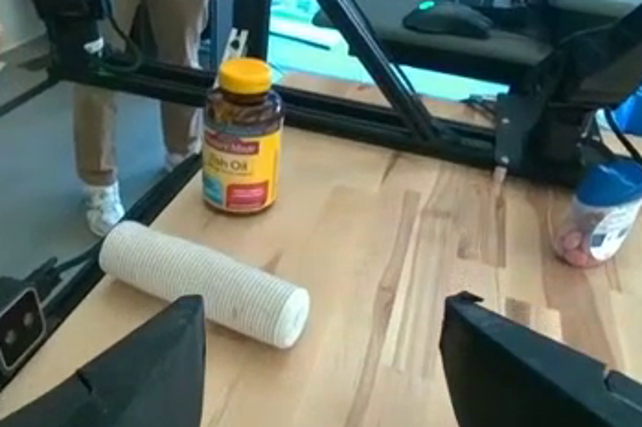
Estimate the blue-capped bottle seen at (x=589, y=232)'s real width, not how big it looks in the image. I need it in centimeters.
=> Approximately 5.4 cm.
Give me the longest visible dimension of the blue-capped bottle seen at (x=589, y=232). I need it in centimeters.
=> Approximately 10.3 cm.
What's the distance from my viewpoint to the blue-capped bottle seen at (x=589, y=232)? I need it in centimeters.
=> Approximately 51.6 cm.
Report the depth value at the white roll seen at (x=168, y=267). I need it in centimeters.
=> Approximately 44.2 cm.
